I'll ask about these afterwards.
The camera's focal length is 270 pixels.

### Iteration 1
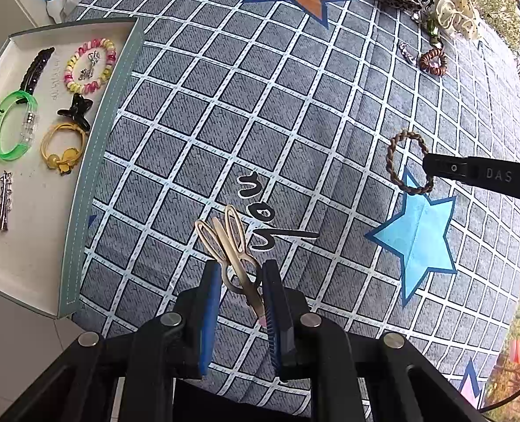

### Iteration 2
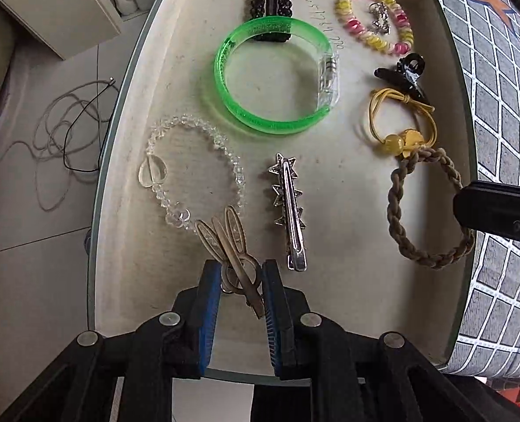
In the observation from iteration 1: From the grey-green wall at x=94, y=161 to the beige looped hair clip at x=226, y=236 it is 14.6 centimetres.
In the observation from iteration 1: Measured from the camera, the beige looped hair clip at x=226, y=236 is 14.9 centimetres away.
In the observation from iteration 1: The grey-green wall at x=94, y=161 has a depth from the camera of 20.0 centimetres.
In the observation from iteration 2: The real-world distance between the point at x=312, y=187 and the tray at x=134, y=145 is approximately 11.0 centimetres.
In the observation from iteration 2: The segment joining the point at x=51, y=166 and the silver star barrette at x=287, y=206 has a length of 93.4 centimetres.
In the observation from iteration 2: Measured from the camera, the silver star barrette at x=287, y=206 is 14.7 centimetres away.
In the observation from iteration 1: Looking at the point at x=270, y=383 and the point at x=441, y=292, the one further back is the point at x=441, y=292.
